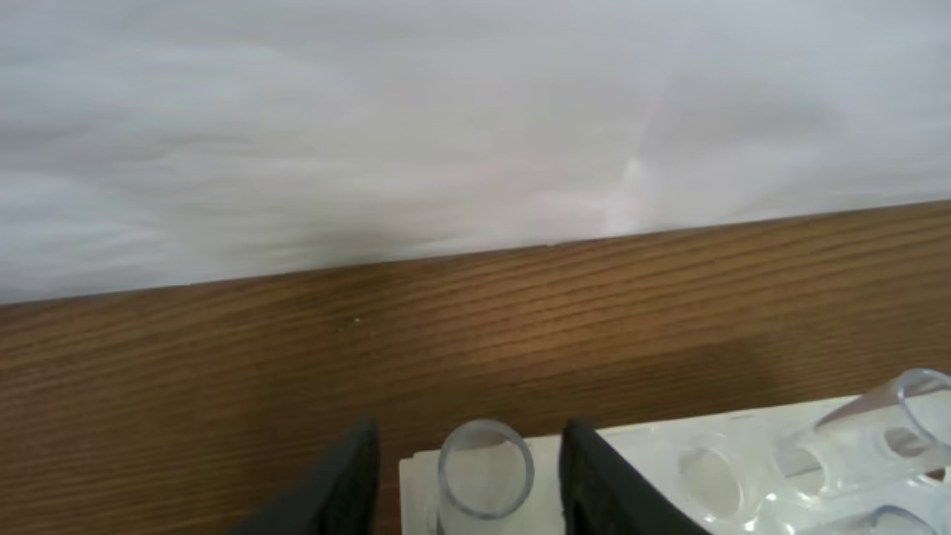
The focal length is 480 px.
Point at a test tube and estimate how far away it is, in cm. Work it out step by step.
Position in the image: (880, 440)
Edge pixels: (857, 398), (879, 483)
Size in the image = √((879 − 857)² + (483 − 398)²) = 88 px
Actual size ≈ 2.1 cm
Depth = focal length × actual size / size in the image = 480 × 2.1 / 88 = 11.5 cm
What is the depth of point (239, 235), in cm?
25.2
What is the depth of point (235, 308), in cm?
26.0
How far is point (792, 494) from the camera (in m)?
0.117
